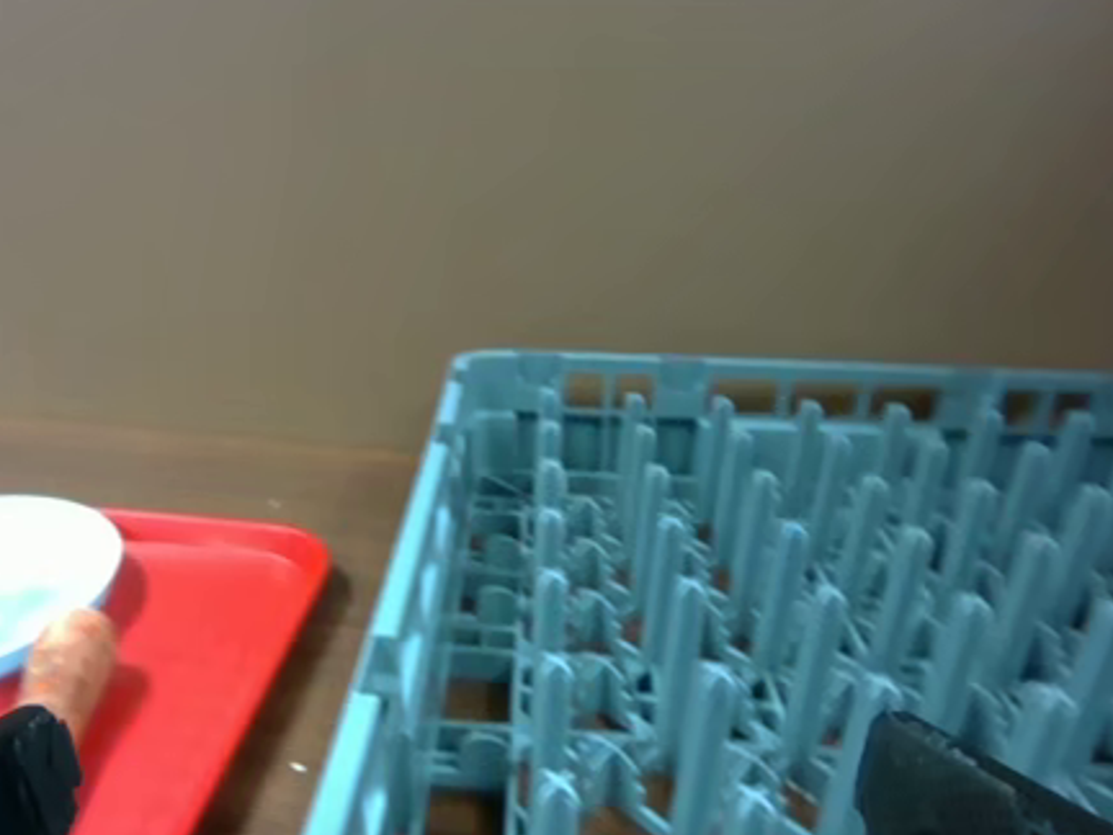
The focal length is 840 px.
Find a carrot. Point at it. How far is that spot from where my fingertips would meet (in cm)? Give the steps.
Where the fingertips would meet: at (461, 750), depth ~ 9.5 cm
Carrot: at (68, 666), depth ~ 36.0 cm
Forward = object depth - fingertip depth = 36.0 - 9.5 = 26.5 cm
Right of the fingertips ~ -17.1 cm
Down from the fingertips ~ 6.1 cm
Straight-line distance = sqrt(forward**2 + right**2 + down**2) = sqrt(26.5**2 + (-17.1)**2 + 6.1**2) = 32.1 cm
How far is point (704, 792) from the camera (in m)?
0.286
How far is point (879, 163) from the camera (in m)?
0.519
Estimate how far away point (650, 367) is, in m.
0.556
